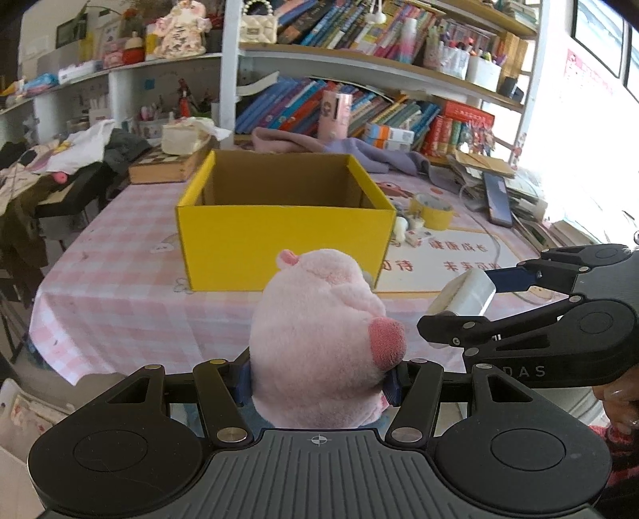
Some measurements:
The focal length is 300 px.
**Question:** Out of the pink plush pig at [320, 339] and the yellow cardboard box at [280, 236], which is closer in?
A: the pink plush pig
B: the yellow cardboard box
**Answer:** A

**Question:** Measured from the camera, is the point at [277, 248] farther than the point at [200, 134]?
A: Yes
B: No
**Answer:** B

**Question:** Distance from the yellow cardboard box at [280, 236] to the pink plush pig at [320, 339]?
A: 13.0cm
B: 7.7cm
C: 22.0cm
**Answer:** C

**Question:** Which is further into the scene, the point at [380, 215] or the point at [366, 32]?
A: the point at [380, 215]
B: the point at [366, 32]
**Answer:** B

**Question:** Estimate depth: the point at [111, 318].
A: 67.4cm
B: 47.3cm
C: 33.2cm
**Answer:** C

